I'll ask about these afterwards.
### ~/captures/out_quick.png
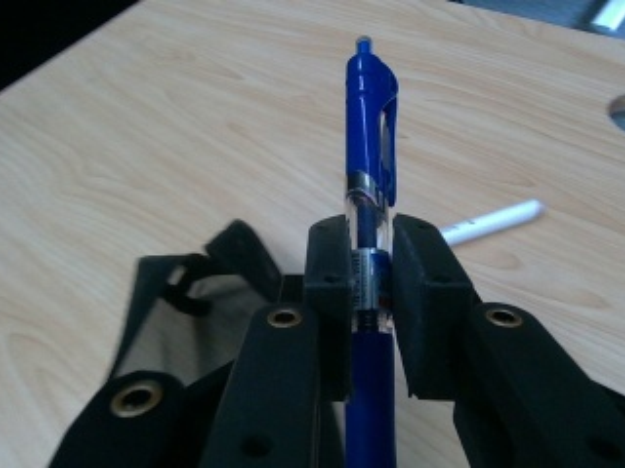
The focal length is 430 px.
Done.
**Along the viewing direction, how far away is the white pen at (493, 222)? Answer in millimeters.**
261

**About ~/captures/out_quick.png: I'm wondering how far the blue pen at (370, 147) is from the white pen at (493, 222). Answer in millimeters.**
176

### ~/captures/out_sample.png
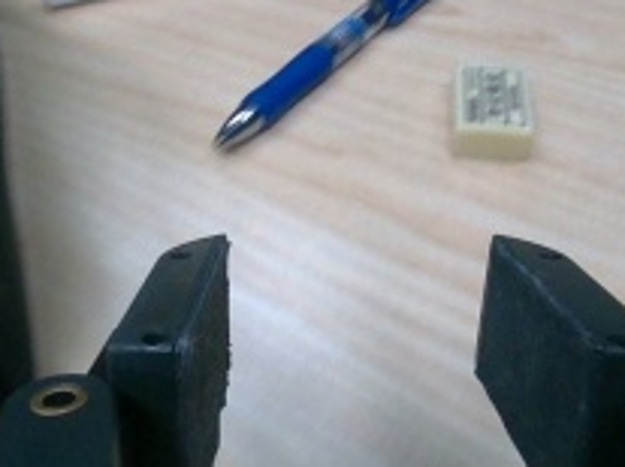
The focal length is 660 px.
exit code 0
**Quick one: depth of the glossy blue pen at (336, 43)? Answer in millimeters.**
227

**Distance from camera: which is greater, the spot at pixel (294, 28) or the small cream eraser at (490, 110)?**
spot at pixel (294, 28)

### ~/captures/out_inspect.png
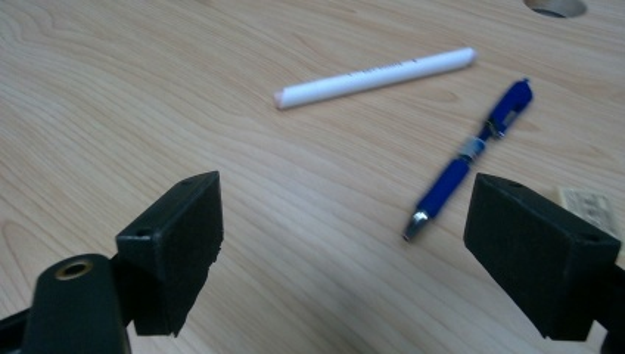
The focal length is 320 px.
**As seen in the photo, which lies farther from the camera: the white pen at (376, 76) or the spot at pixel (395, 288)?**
white pen at (376, 76)

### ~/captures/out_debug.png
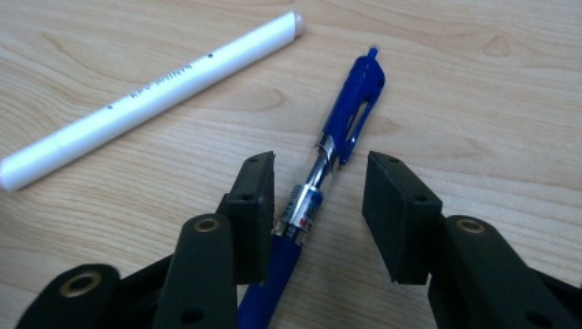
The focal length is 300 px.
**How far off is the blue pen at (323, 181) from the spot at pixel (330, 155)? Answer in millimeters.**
10

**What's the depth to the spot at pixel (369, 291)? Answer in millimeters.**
101

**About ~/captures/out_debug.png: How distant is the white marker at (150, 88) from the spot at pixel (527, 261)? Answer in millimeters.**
158

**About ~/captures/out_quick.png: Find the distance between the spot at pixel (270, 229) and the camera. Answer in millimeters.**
299

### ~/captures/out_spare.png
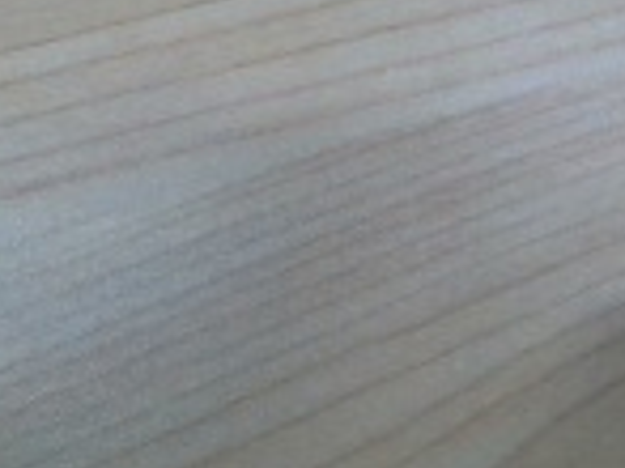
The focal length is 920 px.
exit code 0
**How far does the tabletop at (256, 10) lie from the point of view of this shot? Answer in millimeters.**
119

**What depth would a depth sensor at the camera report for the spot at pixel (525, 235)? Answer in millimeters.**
109

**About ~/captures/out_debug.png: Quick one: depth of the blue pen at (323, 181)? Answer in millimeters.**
109

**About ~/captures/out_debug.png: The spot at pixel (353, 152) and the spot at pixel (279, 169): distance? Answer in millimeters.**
31

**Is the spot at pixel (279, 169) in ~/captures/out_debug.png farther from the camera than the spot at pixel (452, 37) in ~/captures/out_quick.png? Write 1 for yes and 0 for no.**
0

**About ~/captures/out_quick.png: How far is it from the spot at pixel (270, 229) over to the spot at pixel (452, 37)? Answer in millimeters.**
257

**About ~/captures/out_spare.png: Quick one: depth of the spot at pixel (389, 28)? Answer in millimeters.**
120

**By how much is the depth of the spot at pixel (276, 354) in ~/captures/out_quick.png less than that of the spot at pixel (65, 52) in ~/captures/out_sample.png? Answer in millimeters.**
177

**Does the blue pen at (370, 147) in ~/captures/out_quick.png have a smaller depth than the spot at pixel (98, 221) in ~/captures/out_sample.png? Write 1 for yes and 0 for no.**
1

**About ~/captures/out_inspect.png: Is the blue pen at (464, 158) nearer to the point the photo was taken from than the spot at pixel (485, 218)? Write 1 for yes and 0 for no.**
0

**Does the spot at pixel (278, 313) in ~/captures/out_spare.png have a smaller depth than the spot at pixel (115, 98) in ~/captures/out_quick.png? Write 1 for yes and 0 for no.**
1

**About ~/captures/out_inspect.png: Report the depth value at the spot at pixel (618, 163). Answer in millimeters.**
178

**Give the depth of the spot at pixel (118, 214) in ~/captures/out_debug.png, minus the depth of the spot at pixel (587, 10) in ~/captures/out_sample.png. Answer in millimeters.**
-144

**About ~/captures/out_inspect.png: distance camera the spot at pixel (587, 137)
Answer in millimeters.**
189

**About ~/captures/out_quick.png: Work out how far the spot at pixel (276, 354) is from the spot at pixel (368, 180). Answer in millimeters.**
60

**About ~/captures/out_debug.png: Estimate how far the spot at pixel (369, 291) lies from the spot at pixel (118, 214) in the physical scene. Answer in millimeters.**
98

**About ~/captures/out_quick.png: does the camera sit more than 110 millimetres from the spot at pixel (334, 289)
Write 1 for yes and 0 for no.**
0

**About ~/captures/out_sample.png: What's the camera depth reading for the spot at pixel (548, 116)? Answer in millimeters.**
218

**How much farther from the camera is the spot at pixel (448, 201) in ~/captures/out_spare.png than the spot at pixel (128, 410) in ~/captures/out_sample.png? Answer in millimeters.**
38

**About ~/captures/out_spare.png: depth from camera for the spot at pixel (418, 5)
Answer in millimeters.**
122

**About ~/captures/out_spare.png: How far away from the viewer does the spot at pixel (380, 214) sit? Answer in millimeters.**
108

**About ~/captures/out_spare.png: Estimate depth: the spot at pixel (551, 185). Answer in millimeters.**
112

